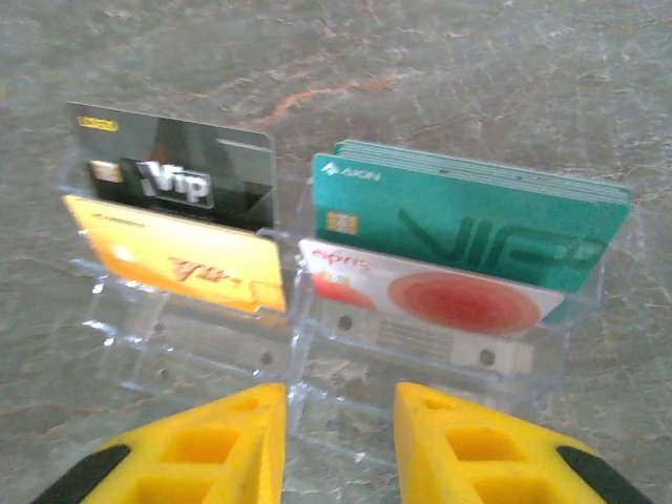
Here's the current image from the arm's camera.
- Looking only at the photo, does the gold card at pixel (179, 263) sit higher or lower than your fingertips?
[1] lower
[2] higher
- [2] higher
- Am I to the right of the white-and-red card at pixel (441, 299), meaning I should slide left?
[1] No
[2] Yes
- [1] No
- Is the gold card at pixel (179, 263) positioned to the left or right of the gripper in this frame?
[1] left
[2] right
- [1] left
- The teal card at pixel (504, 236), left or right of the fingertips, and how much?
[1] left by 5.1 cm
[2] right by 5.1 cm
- [2] right by 5.1 cm
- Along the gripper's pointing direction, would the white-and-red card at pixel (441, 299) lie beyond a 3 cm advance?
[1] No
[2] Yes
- [2] Yes
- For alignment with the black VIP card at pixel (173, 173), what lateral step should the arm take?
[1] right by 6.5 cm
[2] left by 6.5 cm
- [2] left by 6.5 cm
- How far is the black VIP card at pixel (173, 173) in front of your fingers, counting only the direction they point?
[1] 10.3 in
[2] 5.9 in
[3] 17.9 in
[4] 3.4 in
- [4] 3.4 in
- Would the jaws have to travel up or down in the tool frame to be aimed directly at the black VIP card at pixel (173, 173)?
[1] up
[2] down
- [1] up
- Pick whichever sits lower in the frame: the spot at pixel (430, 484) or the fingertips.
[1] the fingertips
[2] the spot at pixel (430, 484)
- [2] the spot at pixel (430, 484)
